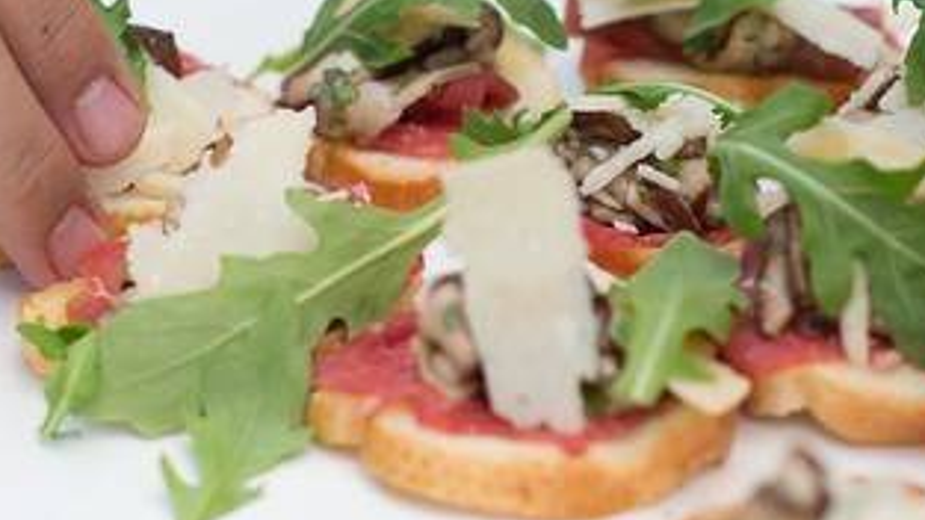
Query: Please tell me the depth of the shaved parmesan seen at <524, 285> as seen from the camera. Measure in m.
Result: Maybe 0.599 m.
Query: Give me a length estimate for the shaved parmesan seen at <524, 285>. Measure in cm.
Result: About 4.4 cm, I think.
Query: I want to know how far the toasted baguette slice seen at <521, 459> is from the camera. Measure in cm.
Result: Close to 59.5 cm.
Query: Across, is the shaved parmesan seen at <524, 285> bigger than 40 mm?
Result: no
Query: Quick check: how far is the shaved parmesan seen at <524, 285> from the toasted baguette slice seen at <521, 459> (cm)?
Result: They're about 2.7 cm apart.
